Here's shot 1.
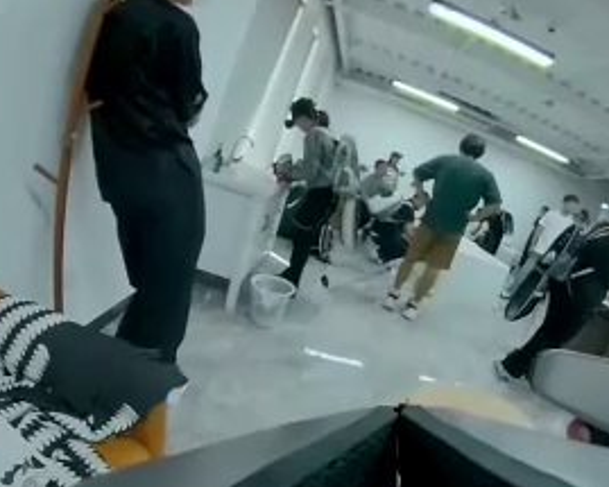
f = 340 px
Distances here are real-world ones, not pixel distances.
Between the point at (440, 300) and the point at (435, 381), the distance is 1.43 m.
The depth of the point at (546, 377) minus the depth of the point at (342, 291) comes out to -3.00 m.
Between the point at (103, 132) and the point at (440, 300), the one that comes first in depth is the point at (103, 132).
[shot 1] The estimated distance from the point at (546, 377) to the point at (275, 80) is 3.88 m.
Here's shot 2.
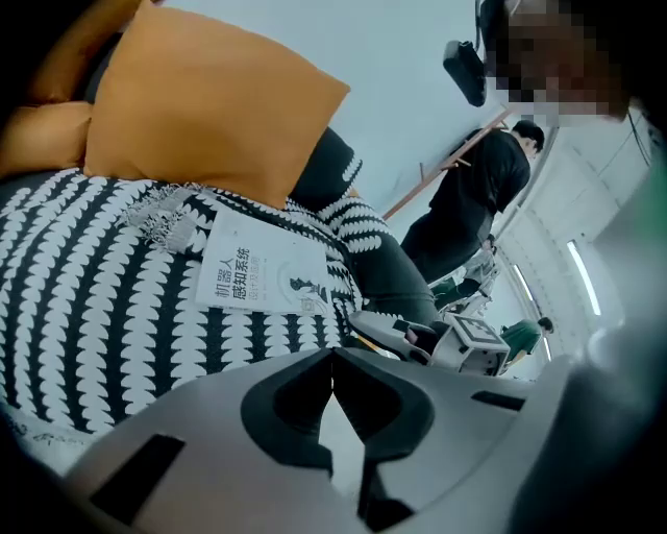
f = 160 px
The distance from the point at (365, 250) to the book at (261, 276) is 0.34 m.
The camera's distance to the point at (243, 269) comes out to 0.24 m.
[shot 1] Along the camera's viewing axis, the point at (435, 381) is 2.03 m out.
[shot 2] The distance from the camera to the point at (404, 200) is 0.75 m.
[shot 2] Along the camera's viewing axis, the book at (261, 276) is 0.26 m out.
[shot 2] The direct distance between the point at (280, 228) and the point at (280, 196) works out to 0.11 m.
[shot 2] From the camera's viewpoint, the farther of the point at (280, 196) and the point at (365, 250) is the point at (365, 250).
